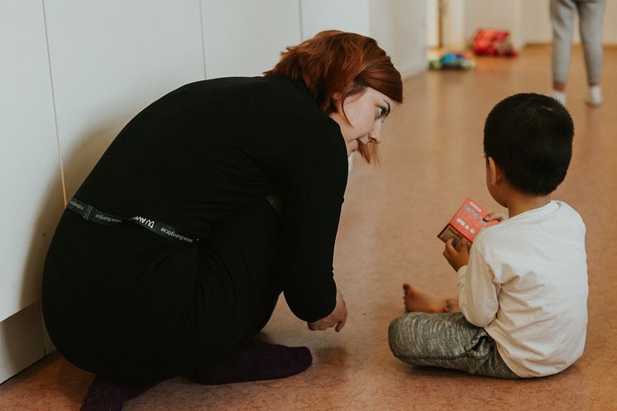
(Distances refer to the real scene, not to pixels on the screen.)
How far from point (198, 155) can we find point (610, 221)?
1.40 m

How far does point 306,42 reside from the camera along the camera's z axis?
1.48 m

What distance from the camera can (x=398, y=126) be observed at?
3.67m

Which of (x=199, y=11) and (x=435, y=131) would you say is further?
(x=435, y=131)

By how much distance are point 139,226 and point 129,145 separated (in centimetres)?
14

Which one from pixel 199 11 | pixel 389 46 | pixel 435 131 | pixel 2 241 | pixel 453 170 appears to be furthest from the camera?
pixel 389 46

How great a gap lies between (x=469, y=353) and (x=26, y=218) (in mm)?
806

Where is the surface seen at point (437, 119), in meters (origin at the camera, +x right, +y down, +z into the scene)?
(0.58, -0.39, 3.77)

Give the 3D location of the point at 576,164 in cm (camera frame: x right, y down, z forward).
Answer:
(92, -14, 286)

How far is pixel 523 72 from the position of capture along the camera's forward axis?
16.4 ft

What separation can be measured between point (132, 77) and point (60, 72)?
0.21 m

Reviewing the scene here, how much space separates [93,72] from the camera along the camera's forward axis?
61.9 inches

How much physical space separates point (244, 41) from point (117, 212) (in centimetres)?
101

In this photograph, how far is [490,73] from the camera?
5035mm

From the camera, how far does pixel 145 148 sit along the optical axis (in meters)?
1.33

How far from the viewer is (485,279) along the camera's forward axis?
1.41 metres

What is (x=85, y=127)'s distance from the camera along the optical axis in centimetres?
158

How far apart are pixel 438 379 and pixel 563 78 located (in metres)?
2.70

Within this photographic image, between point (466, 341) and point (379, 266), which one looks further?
point (379, 266)

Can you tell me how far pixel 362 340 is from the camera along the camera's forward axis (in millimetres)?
1666

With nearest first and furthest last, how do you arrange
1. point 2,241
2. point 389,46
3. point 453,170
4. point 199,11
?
1. point 2,241
2. point 199,11
3. point 453,170
4. point 389,46

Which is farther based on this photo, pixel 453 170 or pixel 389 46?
pixel 389 46

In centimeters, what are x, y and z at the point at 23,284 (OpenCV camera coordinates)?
(-50, 14, 146)
